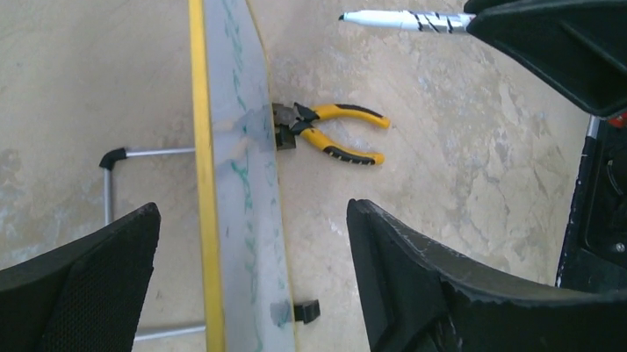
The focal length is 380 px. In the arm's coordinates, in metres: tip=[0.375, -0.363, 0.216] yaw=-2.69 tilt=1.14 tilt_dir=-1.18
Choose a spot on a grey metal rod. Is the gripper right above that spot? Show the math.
Grey metal rod: at (146, 334)
Going straight down, the gripper lands at: (237, 236)
Error right in the image ≈ -0.070 m
Error up in the image ≈ -0.078 m
Image right, in the arm's axes = (cos(yaw), sin(yaw)) = (cos(-2.69), sin(-2.69)) = (-0.900, -0.436)
Image up, in the arm's axes = (-sin(yaw), cos(yaw)) = (0.436, -0.900)
Move = error right × image right + error up × image up = -0.070 × (-0.900, -0.436) + (-0.078) × (0.436, -0.900) = (0.029, 0.101) m
New position = tip + move = (0.375, -0.363) + (0.029, 0.101) = (0.404, -0.262) m
Distance to move = √(0.029² + 0.101²) = 0.105 m
Lined up (within 0.02 m)? 0.105 ≥ 0.02, so no
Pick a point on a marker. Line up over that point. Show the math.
Marker: at (436, 22)
Going straight down, the gripper lands at: (237, 236)
Error right in the image ≈ 0.085 m
Error up in the image ≈ 0.091 m
Image right, in the arm's axes = (cos(yaw), sin(yaw)) = (cos(-2.69), sin(-2.69)) = (-0.900, -0.436)
Image up, in the arm's axes = (-sin(yaw), cos(yaw)) = (0.436, -0.900)
Move = error right × image right + error up × image up = 0.085 × (-0.900, -0.436) + 0.091 × (0.436, -0.900) = (-0.037, -0.119) m
New position = tip + move = (0.375, -0.363) + (-0.037, -0.119) = (0.338, -0.482) m
Distance to move = √((-0.037)² + (-0.119)²) = 0.125 m
Lined up before the move (within 0.02 m)? 0.125 ≥ 0.02, so no
